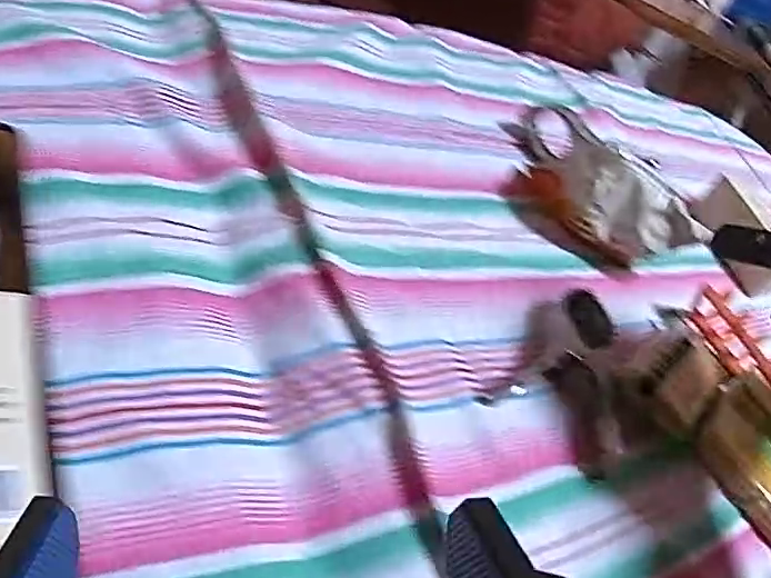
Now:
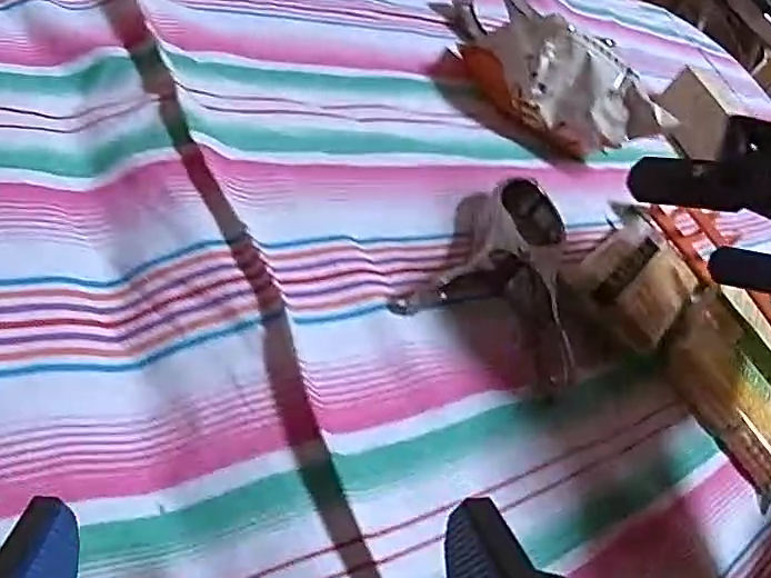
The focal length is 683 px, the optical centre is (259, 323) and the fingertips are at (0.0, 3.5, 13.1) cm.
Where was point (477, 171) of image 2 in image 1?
[544, 282]
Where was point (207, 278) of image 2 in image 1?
[339, 373]
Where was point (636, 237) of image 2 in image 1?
[674, 336]
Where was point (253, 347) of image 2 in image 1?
[376, 429]
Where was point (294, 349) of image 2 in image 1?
[407, 431]
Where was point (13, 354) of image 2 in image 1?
[191, 429]
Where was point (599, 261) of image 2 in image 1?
[643, 358]
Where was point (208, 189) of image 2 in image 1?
[334, 298]
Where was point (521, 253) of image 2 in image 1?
[580, 354]
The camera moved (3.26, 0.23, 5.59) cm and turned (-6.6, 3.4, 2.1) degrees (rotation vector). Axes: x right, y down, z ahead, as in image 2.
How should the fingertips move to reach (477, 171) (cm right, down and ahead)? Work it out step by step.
Same point in image 1: (544, 282)
Lens distortion: too large to triangulate
Depth by eye ≈ 31.3 cm
Right of the camera ≈ 10.5 cm
Down from the camera ≈ -7.3 cm
From the fingertips = (right, down, depth) − fingertips = (10.5, -7.3, 31.3) − (0.0, 3.5, 13.1) = (10.5, -10.8, 18.2) cm
If I closed now, would that point be between the fingertips? no
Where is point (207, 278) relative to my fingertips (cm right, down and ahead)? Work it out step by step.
Same point in image 1: (339, 373)
Lens distortion: small
With the camera's turn undone = (339, 373) rotated by (6.6, -3.4, -2.1) degrees = (298, 292)
Shift in x = 298 − 207 = 91 px
Pixels from centre = 298 − 259 = 39 px
Depth = (focal length × move right − pixels from centre × move ahead) ÷ shift = (683 × 3.26 − 39 × 5.59) ÷ 91 = (2226.58 − 218.01) ÷ 91 = 2008.57 ÷ 91 = 22.1 cm
Right of the camera = (x − centre x) × depth ÷ focal length = (207 − 259) × 22.1 ÷ 683 = -1.7 cm
Down from the camera = (y − centre y) × depth ÷ focal length = (278 − 323) × 22.1 ÷ 683 = -1.5 cm
From the fingertips = (right, down, depth) − fingertips = (-1.7, -1.5, 22.1) − (0.0, 3.5, 13.1) = (-1.7, -5.0, 9.0) cm
If I closed now, would that point be between the fingertips? no
